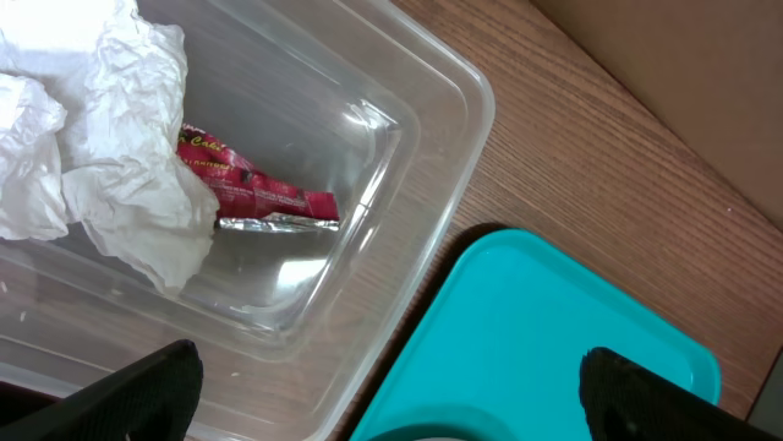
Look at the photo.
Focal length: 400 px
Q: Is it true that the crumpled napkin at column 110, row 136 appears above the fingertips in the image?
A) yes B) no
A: A)
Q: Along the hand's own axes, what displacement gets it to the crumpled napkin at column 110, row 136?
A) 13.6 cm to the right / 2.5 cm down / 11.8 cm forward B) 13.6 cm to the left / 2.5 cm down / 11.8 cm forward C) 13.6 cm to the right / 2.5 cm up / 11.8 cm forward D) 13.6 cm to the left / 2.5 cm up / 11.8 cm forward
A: D)
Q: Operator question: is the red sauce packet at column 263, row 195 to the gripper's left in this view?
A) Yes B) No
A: A)
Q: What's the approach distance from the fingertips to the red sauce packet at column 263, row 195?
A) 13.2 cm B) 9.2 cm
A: A)
